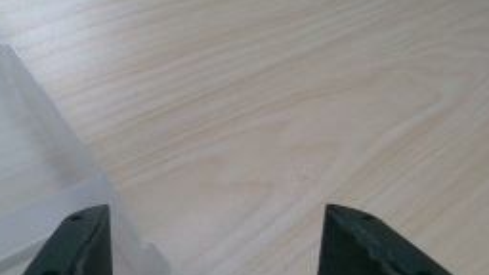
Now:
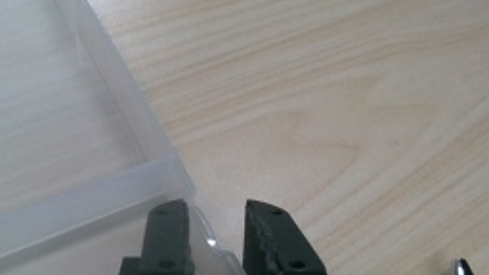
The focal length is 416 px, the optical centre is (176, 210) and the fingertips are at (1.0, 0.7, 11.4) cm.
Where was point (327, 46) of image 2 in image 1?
[242, 98]
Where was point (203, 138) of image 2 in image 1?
[132, 186]
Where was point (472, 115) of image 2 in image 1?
[372, 149]
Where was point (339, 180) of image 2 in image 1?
[254, 215]
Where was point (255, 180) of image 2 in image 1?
[178, 221]
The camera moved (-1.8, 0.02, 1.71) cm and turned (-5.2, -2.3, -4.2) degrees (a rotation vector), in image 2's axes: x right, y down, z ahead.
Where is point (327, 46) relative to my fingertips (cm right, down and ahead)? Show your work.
Same point in image 1: (242, 98)
Lens distortion: small
With the camera's turn undone = (242, 98) rotated by (5.2, 2.3, 4.2) degrees = (271, 61)
Shift in x = 271 - 327 = -56 px
Pixels from centre = 271 - 176 = 95 px
Depth = (focal length × move right - pixels from centre × move ahead) / shift = (416 × (-1.8) - 95 × 1.71) / (-56) = (-748.8 - 162.45) / (-56) = -911.25 / (-56) = 16.3 cm
Right of the camera = (x - centre x) × depth / focal length = (327 - 176) × 16.3 / 416 = 5.9 cm
Down from the camera = (y - centre y) × depth / focal length = (46 - 210) × 16.3 / 416 = -6.4 cm
From the fingertips = (right, down, depth) - fingertips = (5.9, -6.4, 16.3) - (1.0, 0.7, 11.4) = (4.9, -7.1, 4.9) cm
Between the fingers? no
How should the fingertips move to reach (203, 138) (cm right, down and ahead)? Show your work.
Same point in image 1: (132, 186)
Lens distortion: small
With the camera's turn undone = (132, 186) rotated by (5.2, 2.3, 4.2) degrees = (152, 145)
Shift in x = 152 - 203 = -51 px
Pixels from centre = 152 - 176 = -24 px
Depth = (focal length × move right - pixels from centre × move ahead) / shift = (416 × (-1.8) - (-24) × 1.71) / (-51) = (-748.8 - (-41.04)) / (-51) = -707.76 / (-51) = 13.9 cm
Right of the camera = (x - centre x) × depth / focal length = (203 - 176) × 13.9 / 416 = 0.9 cm
Down from the camera = (y - centre y) × depth / focal length = (138 - 210) × 13.9 / 416 = -2.4 cm
From the fingertips = (right, down, depth) - fingertips = (0.9, -2.4, 13.9) - (1.0, 0.7, 11.4) = (-0.1, -3.1, 2.5) cm
Between the fingers? no
